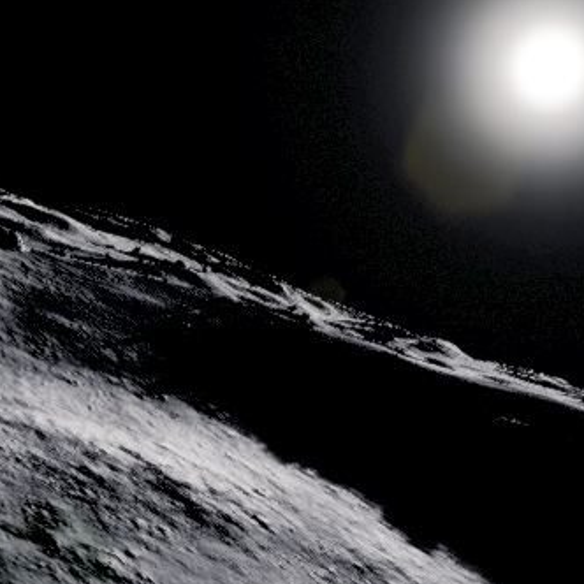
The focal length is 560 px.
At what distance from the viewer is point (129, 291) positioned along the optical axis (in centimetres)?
5822

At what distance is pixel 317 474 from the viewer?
3292cm

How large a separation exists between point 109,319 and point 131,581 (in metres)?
34.7

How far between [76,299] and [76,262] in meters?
15.9

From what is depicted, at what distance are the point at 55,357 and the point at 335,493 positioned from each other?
20.2 metres

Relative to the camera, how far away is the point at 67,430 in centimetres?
2540

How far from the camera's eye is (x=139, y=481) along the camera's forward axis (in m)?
22.2

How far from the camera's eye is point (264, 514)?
23400 mm

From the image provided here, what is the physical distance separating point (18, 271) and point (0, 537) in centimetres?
3905

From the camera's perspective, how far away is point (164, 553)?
57.0 feet

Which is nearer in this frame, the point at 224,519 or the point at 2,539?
the point at 2,539

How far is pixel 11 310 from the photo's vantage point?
40.6m

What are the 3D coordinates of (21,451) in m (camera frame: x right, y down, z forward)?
(-10.74, 6.42, 21.27)

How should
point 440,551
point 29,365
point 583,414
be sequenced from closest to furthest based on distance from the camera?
point 440,551 < point 29,365 < point 583,414

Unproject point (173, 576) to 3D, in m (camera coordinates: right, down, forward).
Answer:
(-3.68, 8.85, 16.31)

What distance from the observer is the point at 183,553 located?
58.4ft

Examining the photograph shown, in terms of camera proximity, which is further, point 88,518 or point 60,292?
point 60,292

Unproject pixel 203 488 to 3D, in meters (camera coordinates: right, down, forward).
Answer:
(-3.94, 8.79, 23.84)

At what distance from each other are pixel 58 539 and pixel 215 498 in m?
8.13

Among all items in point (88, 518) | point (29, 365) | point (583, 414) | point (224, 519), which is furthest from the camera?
point (583, 414)

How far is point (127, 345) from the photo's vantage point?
1731 inches

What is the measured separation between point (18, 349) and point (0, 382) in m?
6.63

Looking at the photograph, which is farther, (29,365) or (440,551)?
(29,365)
